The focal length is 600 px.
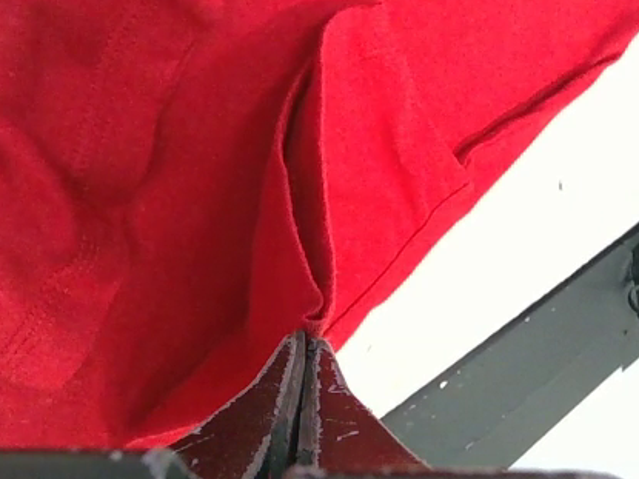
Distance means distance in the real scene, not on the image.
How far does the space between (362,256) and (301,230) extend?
0.087m

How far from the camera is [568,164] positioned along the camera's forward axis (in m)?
0.381

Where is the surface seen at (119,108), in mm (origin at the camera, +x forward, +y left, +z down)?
(217, 71, -46)

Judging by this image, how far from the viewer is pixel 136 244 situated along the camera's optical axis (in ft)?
0.782

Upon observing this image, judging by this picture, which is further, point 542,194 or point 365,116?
point 542,194

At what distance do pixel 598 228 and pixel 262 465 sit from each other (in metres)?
0.405

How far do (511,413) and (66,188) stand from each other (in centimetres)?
33.8

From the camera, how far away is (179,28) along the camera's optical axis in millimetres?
222

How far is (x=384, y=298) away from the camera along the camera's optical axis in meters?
0.312

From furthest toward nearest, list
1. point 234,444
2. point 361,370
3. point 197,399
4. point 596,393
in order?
point 596,393
point 361,370
point 197,399
point 234,444

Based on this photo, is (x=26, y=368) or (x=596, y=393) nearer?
(x=26, y=368)

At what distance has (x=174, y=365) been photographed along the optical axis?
10.27 inches

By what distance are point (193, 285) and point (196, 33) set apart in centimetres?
10.0

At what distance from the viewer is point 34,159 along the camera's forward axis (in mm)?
205

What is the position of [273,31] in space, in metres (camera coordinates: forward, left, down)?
(0.245, 0.018, -0.082)

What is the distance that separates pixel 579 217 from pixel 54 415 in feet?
1.108

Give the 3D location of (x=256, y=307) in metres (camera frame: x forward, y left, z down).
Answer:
(0.249, 0.026, 0.028)

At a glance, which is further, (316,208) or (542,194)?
(542,194)

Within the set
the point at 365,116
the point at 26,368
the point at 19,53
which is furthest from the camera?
the point at 365,116

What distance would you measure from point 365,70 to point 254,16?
0.183 ft

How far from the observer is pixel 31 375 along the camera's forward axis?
8.75 inches

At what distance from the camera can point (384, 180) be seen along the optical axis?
289 millimetres

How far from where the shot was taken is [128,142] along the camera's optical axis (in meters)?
0.222
